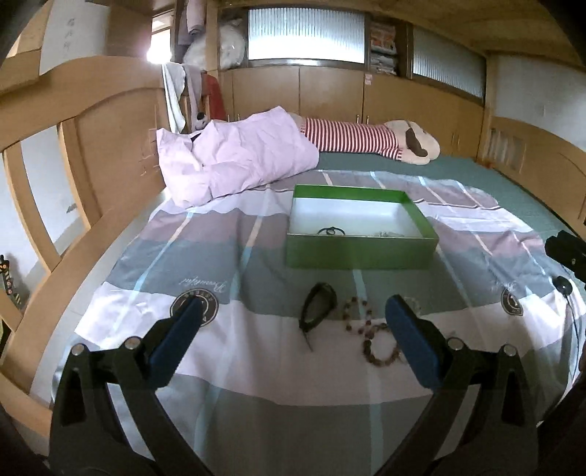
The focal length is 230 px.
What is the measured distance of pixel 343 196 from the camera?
0.532 meters

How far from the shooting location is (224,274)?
0.378 meters

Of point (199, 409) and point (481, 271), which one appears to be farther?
point (481, 271)

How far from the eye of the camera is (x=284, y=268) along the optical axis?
39.5cm

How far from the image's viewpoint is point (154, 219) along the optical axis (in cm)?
52.2

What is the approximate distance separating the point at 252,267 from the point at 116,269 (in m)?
0.305

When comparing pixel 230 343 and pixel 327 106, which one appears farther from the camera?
pixel 327 106

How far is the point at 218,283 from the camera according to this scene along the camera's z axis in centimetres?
36.0

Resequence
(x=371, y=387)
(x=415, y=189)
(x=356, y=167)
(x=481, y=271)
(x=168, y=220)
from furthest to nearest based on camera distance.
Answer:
(x=356, y=167) → (x=415, y=189) → (x=168, y=220) → (x=481, y=271) → (x=371, y=387)

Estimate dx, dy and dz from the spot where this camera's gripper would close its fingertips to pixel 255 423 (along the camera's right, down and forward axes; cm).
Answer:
(-4.0, 17.2, 4.6)

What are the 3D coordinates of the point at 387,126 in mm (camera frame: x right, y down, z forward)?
(526, -594, 1082)

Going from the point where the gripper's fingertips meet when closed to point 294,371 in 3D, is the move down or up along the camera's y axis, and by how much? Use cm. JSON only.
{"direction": "down", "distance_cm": 13.5}

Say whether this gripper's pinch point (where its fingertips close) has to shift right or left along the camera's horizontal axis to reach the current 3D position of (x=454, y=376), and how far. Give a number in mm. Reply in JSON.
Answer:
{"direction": "right", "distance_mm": 52}

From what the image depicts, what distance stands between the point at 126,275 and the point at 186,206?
0.266 m

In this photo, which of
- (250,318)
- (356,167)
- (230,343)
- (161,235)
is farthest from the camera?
(356,167)

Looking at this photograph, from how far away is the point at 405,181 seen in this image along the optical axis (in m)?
0.752

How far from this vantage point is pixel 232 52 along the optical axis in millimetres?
937

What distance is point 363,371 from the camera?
9.20 inches

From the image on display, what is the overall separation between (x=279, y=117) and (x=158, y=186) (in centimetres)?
51.4

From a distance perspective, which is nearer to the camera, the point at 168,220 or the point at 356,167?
the point at 168,220

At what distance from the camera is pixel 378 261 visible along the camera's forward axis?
0.377 m

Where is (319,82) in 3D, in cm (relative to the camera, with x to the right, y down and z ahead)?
(15.1, -86.2, 108.1)

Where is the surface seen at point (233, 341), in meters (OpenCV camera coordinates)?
(-0.080, 0.144, 0.268)

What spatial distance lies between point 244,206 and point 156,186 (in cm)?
29.9

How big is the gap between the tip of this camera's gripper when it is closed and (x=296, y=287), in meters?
0.235

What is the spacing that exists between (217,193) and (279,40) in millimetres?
1116

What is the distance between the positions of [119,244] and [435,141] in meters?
1.493
